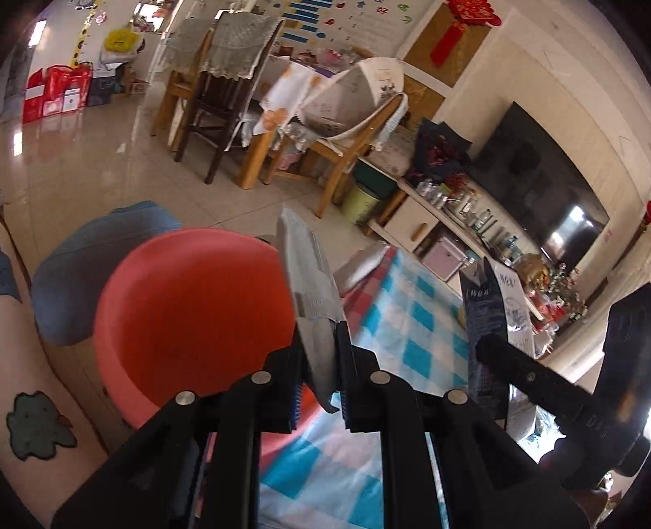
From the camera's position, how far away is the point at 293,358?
8.9 centimetres

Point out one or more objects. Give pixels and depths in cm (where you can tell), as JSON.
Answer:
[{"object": "flat grey printed wrapper", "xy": [309, 294], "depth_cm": 12.3}, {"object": "TV cabinet", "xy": [411, 220], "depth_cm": 150.1}, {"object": "red plastic bin", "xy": [190, 318]}, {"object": "carton", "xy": [487, 326]}]

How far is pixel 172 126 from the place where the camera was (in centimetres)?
141.7

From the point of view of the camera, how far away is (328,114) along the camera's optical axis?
49.39 inches

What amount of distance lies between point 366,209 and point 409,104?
0.86 m

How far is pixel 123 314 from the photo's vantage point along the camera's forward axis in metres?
0.16

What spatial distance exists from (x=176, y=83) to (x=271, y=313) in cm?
180.7

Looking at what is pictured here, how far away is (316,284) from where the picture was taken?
5.16 inches

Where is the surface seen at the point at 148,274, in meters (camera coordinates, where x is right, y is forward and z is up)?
(-0.170, 0.199, -0.009)

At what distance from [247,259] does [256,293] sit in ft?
0.13

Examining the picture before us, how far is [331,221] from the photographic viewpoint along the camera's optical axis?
5.259 ft

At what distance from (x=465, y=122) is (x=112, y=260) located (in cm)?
193.9

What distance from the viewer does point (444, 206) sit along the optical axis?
4.820 ft

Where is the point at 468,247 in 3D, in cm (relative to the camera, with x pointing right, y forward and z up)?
(96.4, 149.2, 11.7)

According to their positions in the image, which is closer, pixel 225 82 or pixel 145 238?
pixel 145 238

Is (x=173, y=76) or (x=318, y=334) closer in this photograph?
(x=318, y=334)

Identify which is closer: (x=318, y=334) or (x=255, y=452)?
(x=255, y=452)

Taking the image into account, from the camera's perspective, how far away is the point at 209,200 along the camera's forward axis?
1.14m
